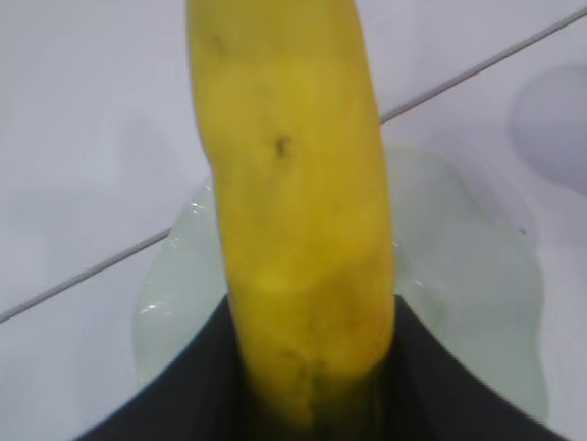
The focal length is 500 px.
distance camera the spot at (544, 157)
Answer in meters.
Somewhere near 0.316 meters.
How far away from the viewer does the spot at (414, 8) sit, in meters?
Maybe 0.371 meters.
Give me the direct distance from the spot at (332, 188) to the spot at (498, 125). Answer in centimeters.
I'd say 28.9 centimeters.
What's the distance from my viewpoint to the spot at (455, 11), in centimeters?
It's 36.2 centimeters away.
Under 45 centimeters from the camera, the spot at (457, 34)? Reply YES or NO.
YES.
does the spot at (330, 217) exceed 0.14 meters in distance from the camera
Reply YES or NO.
NO.
